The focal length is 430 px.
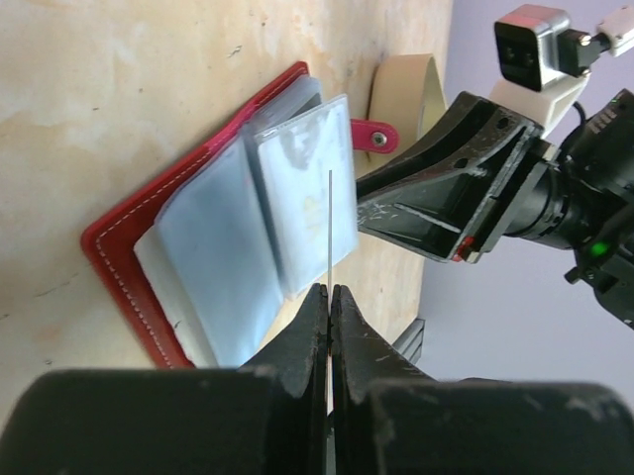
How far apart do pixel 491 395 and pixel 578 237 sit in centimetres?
33.9

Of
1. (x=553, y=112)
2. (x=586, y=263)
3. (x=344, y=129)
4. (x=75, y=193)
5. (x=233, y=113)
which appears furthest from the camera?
(x=586, y=263)

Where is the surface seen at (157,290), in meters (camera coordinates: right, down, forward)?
(-0.053, 0.018, 0.145)

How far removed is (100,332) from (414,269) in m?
0.559

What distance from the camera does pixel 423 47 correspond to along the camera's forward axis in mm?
527

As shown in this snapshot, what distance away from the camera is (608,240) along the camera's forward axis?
30.2cm

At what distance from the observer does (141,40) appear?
0.443 feet

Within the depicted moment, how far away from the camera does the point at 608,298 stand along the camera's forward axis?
30.5cm

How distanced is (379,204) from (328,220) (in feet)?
0.156

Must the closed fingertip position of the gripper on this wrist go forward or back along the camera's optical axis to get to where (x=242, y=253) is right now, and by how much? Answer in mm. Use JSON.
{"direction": "forward", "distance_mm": 35}

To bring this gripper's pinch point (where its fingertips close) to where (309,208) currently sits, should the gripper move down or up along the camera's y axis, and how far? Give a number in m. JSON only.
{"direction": "up", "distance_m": 0.034}

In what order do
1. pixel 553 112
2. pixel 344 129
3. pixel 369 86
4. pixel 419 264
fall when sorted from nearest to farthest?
1. pixel 344 129
2. pixel 553 112
3. pixel 369 86
4. pixel 419 264

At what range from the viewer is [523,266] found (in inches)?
28.96

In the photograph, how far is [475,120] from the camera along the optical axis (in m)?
0.276

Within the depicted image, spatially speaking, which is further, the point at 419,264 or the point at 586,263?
the point at 419,264

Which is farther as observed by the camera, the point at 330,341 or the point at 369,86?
the point at 369,86

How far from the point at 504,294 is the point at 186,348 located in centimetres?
70.5

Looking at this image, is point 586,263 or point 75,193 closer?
point 75,193

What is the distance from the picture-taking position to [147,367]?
0.504 feet

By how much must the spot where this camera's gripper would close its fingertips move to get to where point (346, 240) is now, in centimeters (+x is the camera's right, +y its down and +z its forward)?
(1.2, -1.7, 9.6)

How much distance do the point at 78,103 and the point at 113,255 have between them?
45mm

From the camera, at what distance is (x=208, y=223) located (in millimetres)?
160

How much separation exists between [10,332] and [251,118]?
121mm

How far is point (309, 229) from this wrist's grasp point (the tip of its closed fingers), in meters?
0.074

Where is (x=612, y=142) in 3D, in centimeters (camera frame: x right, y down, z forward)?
(19.7, -6.4, 27.6)

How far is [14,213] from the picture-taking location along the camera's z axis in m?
0.106

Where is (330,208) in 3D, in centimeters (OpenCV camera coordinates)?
(0.7, -1.5, 22.6)
